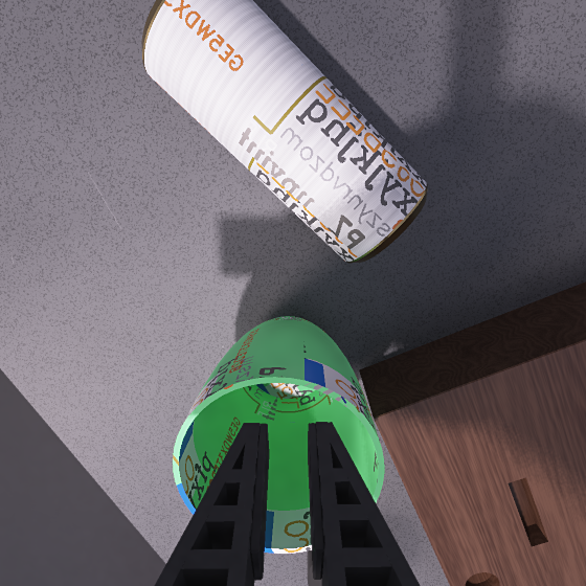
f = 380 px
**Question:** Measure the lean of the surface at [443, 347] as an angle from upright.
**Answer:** 0 degrees

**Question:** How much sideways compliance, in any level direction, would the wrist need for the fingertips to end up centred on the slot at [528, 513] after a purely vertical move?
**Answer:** 160 mm

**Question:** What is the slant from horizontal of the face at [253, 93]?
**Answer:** 4 degrees

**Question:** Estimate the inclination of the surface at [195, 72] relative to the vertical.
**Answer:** 64 degrees

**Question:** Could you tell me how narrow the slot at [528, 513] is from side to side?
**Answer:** 10 mm

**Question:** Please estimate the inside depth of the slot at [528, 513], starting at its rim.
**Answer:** 12 mm

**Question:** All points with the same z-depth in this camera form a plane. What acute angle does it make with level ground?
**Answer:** 16 degrees

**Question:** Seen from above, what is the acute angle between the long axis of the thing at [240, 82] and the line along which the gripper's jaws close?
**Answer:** 43 degrees

